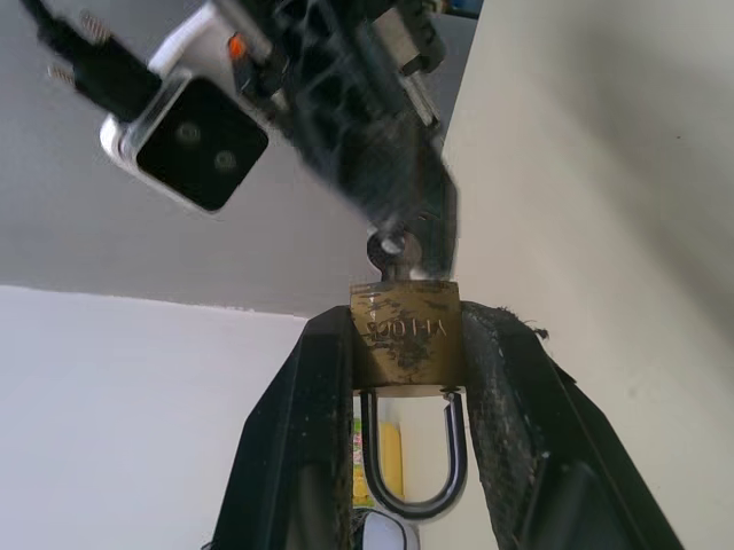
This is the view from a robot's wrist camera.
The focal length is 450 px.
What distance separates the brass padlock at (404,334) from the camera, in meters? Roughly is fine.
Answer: 0.09
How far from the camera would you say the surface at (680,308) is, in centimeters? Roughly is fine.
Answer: 17
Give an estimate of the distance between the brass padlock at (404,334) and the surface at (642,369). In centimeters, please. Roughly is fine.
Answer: 15
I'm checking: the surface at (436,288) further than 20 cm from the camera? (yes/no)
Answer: No.
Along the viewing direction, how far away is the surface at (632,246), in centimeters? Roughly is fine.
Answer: 21
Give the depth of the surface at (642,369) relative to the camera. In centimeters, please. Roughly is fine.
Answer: 19
